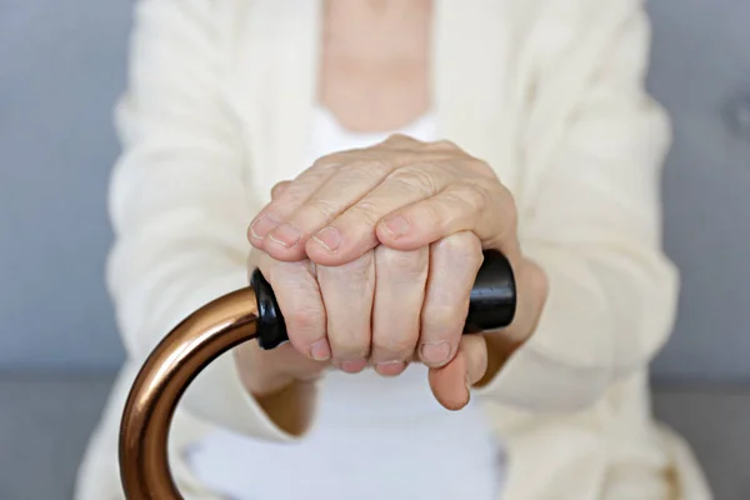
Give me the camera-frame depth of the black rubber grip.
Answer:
0.479 m
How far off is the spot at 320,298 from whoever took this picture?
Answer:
0.471 m
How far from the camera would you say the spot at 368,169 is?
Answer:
0.502 m
